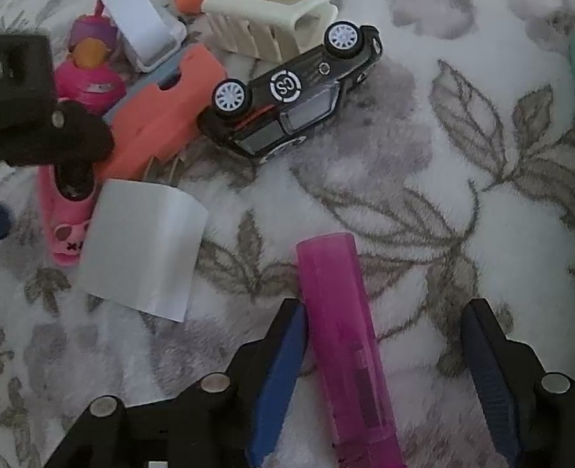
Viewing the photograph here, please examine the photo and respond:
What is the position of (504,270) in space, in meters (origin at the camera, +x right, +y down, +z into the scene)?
(0.070, 0.013, 0.114)

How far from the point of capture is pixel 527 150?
12.3 centimetres

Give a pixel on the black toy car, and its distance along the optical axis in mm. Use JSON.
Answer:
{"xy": [298, 86], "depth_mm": 123}

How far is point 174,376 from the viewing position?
133 mm

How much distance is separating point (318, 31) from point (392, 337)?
0.12 meters

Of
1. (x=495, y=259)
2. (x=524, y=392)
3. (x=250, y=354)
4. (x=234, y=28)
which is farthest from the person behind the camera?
(x=234, y=28)

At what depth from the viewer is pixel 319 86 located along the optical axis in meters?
0.12

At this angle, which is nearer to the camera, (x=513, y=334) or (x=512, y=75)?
(x=513, y=334)

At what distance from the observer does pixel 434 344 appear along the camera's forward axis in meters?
0.12

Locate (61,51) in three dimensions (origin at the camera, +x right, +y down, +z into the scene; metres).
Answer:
(-0.164, -0.116, 0.218)

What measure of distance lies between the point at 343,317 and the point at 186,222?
59 mm

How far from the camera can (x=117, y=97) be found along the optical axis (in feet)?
0.56

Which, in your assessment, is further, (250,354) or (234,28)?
(234,28)

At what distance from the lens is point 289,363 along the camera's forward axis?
3.97 inches

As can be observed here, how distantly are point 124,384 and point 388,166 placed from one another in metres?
0.13

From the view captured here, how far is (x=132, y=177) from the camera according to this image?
0.15 meters

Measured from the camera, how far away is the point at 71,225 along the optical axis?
136 millimetres

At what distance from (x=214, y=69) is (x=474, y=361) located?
0.14 metres
